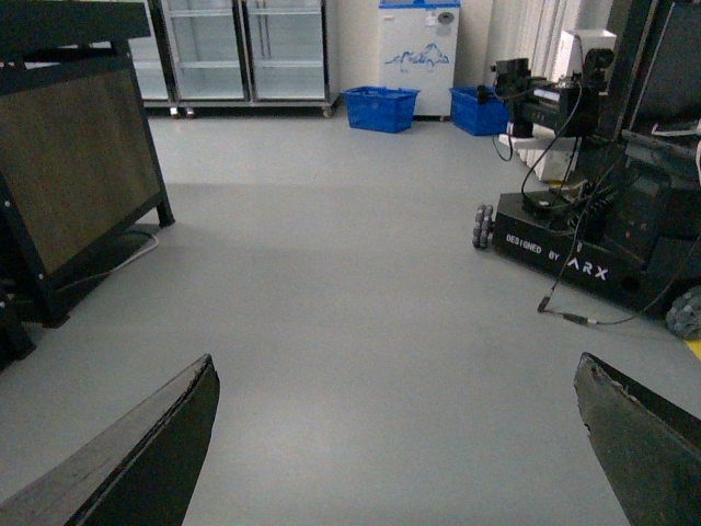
Query: Where along the depth axis is pixel (x=27, y=254), counting from the camera? Use mm.
Result: 1067
Query: Camera distance of pixel (x=627, y=481)? Use mm.
Result: 83
Query: Tell me the distance between pixel (x=198, y=413) and pixel (x=627, y=481). Use mm.
Result: 85
Query: What is the true 3D distance from pixel (x=27, y=254) to pixel (x=157, y=423)? Use mm.
Result: 1253
